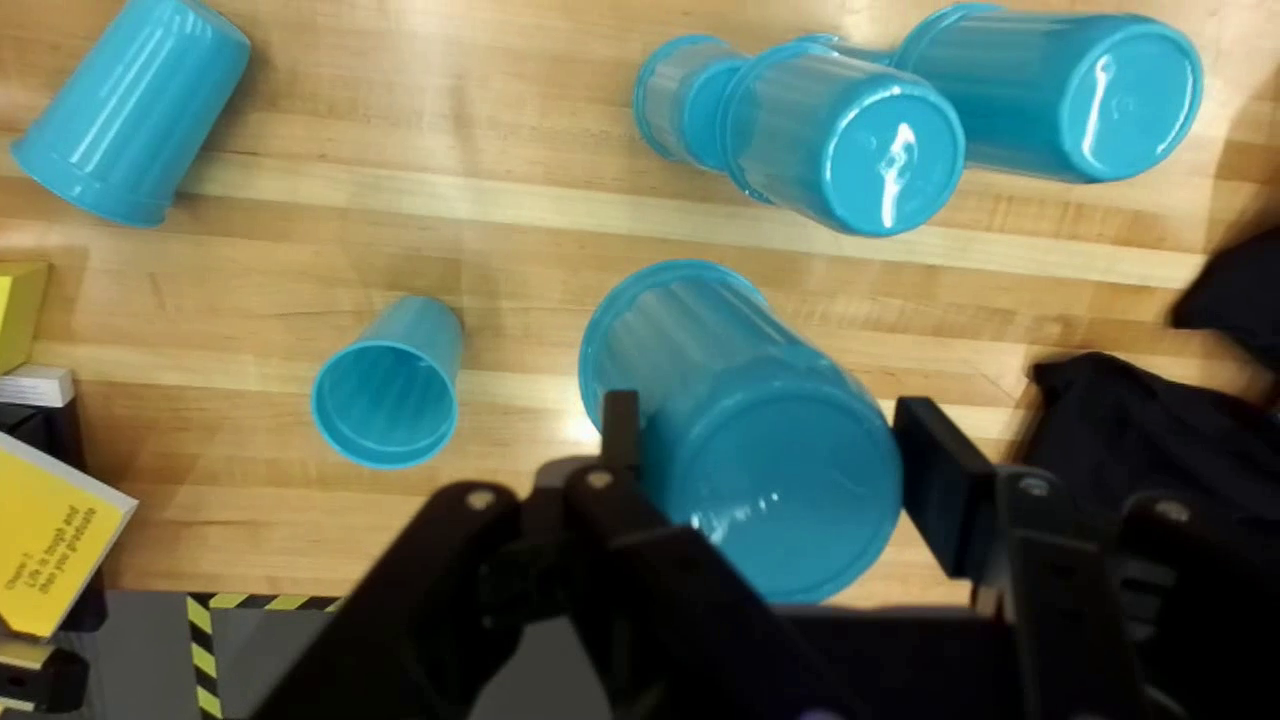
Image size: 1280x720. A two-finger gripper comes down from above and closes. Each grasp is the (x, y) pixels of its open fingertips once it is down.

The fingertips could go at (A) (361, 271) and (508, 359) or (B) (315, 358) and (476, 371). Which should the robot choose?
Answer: B

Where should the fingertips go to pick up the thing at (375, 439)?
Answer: [[320, 348], [468, 424]]

